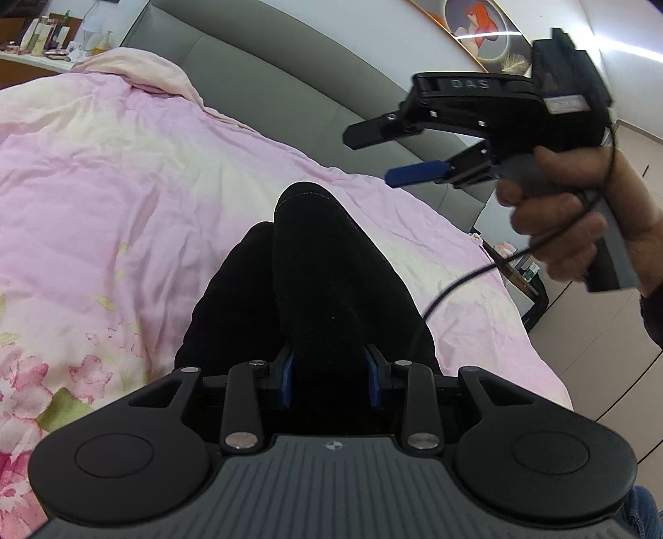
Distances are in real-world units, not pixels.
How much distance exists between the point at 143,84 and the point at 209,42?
42.5 centimetres

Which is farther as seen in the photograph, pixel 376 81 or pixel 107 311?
pixel 376 81

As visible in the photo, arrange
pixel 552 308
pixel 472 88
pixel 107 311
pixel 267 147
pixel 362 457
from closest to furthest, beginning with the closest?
pixel 362 457, pixel 472 88, pixel 107 311, pixel 267 147, pixel 552 308

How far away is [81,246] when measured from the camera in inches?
8.46

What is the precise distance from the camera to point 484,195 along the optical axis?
4.742 feet

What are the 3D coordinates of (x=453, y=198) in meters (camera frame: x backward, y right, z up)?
(-1.395, 0.589, 0.368)

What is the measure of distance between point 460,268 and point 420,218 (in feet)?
0.724

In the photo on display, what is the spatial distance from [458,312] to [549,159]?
54.9cm

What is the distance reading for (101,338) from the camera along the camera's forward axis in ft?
0.580

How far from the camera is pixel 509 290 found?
5.184 feet

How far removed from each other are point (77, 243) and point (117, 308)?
86mm

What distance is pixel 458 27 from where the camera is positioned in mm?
1020

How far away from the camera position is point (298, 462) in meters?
0.053

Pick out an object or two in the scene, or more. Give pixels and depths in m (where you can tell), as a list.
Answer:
- pink quilt (104, 187): 0.286 m
- black pants (323, 270)

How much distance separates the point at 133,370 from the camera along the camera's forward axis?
0.177m

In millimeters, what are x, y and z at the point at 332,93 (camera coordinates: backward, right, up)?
(-1048, -4, 697)

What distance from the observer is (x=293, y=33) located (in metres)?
0.905

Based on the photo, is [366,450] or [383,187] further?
[383,187]
